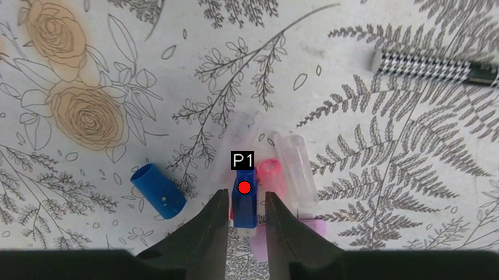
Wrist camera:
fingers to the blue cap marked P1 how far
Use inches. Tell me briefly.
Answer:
The distance separating the blue cap marked P1 from the fingertips is 0.3 inches.
